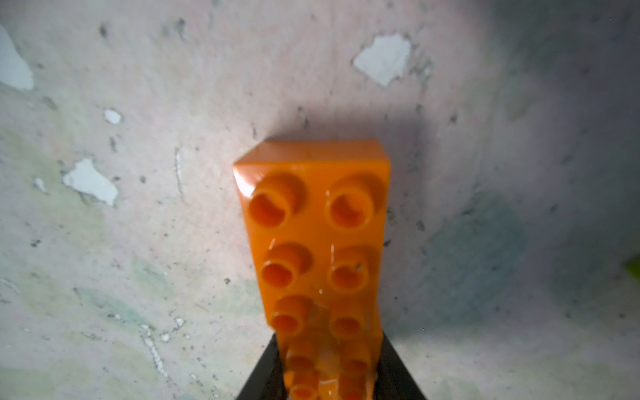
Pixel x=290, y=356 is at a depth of 6.9 centimeters.
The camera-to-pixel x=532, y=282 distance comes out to 7.7 centimeters.
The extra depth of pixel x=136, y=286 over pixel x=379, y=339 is 2.3 centimeters.
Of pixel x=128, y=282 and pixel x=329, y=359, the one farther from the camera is pixel x=128, y=282.
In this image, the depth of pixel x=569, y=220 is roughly 6.6 centimeters.
